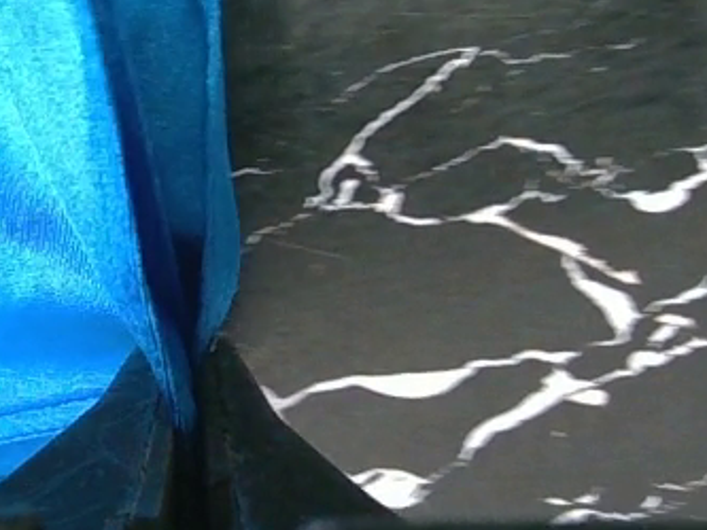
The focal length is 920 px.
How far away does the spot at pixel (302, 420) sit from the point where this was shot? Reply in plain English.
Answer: The camera is separated from the spot at pixel (302, 420) by 20 cm.
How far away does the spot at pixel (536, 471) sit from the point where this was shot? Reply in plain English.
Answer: The camera is separated from the spot at pixel (536, 471) by 21 cm.
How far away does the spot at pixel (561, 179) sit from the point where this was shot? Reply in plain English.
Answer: The camera is separated from the spot at pixel (561, 179) by 18 cm.
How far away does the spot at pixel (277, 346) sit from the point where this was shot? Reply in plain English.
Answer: The camera is separated from the spot at pixel (277, 346) by 19 cm.
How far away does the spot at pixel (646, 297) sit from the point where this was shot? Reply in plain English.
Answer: The camera is separated from the spot at pixel (646, 297) by 20 cm.
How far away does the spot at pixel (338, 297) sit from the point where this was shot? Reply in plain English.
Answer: The camera is separated from the spot at pixel (338, 297) by 19 cm.
